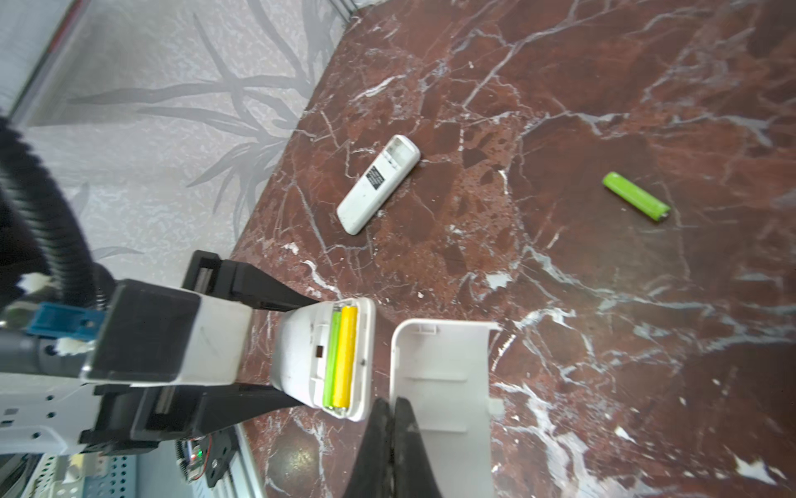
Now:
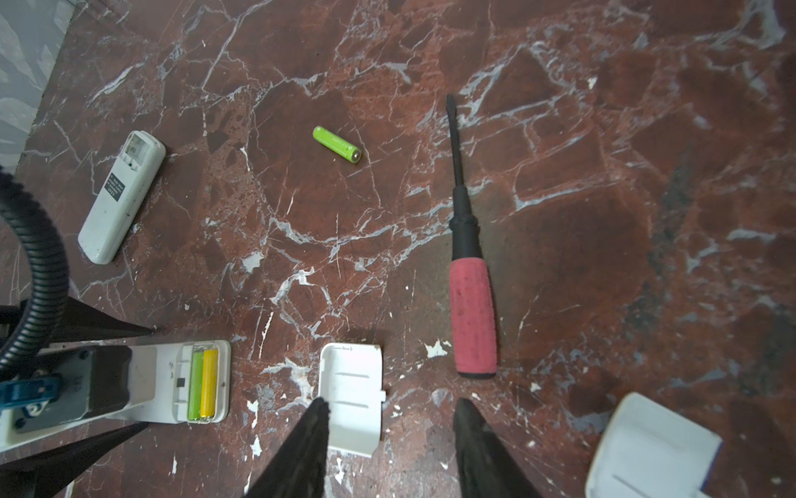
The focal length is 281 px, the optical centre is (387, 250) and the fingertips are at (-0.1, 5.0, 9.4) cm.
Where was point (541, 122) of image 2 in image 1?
out of view
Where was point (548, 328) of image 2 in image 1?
out of view
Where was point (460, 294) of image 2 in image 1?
out of view
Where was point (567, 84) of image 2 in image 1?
out of view
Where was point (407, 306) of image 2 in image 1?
[712, 401]
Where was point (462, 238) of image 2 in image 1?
out of view
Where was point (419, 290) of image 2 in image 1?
[738, 393]
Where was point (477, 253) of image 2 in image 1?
out of view
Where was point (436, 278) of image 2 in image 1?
[774, 391]
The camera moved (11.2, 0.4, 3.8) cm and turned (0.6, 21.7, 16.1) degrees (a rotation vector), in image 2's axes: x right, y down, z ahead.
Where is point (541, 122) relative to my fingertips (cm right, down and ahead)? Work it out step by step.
Match in image 1: out of view, so can't triangulate
Depth by eye ≈ 16.3 cm
Right of the camera ≈ 8.9 cm
Down from the camera ≈ -7.0 cm
Offset = (right, down, depth) - fingertips = (8.9, -7.0, 16.3) - (-0.1, 5.0, 9.4) = (9.0, -12.0, 6.9) cm
Between the fingers? no
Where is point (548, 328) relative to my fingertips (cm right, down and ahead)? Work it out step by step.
Match in image 1: out of view, so can't triangulate
Depth by eye ≈ 14.4 cm
Right of the camera ≈ 8.3 cm
Down from the camera ≈ 3.7 cm
Offset = (right, down, depth) - fingertips = (8.3, 3.7, 14.4) - (-0.1, 5.0, 9.4) = (8.4, -1.3, 5.0) cm
Between the fingers? no
